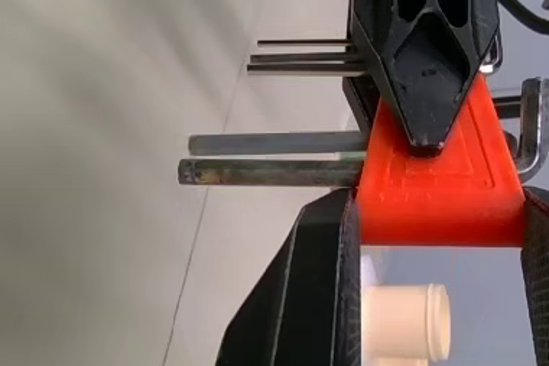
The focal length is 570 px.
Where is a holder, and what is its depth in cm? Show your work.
Pixel: (438, 187)
Opposite edges: (366, 160), (513, 160)
Apparent size = 513 − 366 = 147 px
Physical size ≈ 2.5 cm
Distance from the camera = focal length × physical size ÷ apparent size = 570 × 2.5 ÷ 147 = 9.7 cm
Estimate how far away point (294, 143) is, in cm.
11.5
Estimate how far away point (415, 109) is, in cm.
10.0
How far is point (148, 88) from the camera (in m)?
0.223
